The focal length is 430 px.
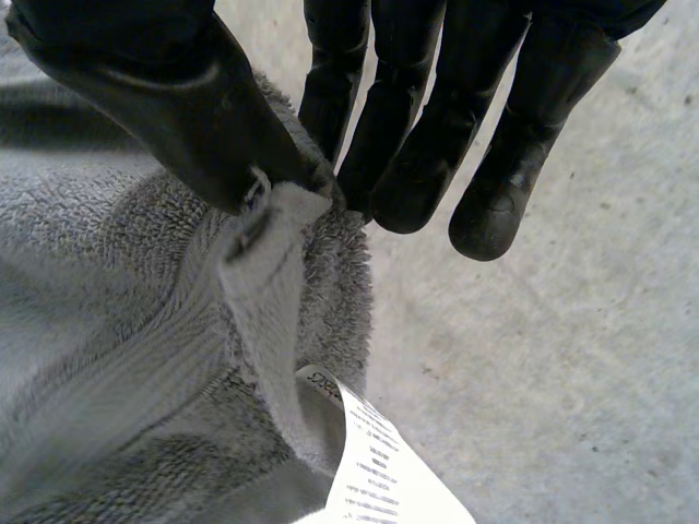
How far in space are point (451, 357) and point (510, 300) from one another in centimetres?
12.1

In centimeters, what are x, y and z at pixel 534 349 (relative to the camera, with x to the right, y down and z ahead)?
(26.7, 12.9, 60.5)

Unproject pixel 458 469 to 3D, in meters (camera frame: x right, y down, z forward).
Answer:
(0.173, 0.326, 0.658)

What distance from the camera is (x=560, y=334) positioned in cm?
59.3

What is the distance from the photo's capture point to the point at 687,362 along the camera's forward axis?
55.0 centimetres

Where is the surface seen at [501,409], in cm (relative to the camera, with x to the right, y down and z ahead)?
(22.9, 22.2, 62.8)

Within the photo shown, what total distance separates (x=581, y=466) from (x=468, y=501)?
6.90 inches

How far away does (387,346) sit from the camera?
2.198 ft

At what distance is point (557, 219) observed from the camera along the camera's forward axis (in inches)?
22.74

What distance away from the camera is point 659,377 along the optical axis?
56.2 centimetres

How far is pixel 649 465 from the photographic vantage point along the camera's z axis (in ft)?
1.894

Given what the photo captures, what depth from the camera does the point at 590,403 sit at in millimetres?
591

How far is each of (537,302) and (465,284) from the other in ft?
0.329

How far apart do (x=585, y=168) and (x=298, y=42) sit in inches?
17.87

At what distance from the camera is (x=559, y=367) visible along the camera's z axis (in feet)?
1.961

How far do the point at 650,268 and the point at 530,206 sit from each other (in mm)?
168

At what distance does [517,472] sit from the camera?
632mm

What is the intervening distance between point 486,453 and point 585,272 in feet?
0.997

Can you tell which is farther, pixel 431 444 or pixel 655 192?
pixel 431 444
